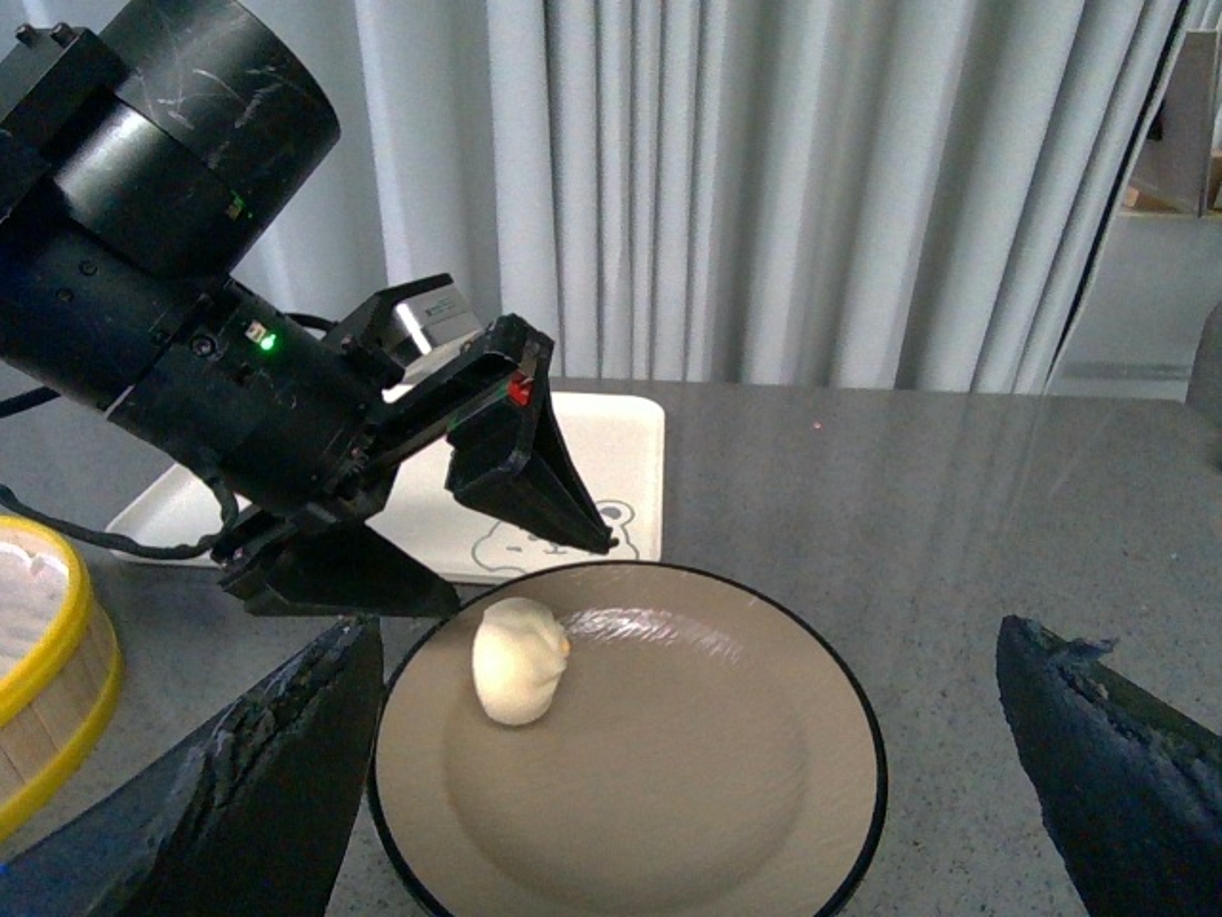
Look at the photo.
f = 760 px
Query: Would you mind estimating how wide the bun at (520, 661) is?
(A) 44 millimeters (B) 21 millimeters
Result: (A)
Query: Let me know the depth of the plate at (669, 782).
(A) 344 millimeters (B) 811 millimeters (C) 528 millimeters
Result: (A)
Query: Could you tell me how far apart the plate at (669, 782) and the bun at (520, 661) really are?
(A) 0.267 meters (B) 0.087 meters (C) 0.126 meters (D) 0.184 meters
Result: (B)
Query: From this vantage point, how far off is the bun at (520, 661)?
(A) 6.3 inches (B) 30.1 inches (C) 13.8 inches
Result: (C)
